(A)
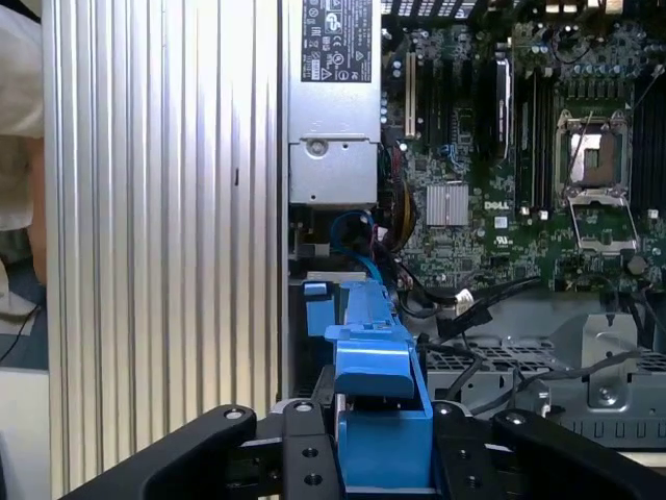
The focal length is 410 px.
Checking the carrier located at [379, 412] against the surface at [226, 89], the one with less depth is the carrier located at [379, 412].
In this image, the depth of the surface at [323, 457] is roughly 9.0 cm.
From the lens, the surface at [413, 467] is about 10.4 cm away.
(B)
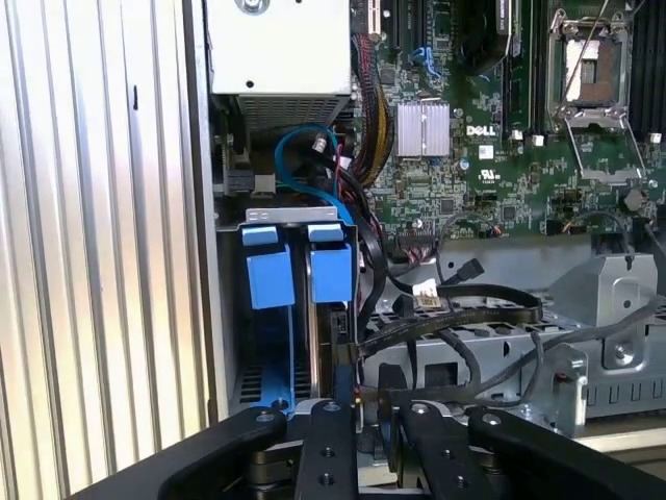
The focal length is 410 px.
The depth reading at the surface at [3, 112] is 30.9 cm.
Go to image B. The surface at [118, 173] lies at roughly 32.9 cm from the camera.
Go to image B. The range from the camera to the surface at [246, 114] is 21.5 cm.
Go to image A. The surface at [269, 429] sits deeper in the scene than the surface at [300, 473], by 2.6 cm.
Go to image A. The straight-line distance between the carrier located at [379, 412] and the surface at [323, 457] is 2.3 cm.
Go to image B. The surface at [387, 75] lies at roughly 32.7 cm from the camera.
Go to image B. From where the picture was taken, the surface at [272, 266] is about 19.9 cm away.
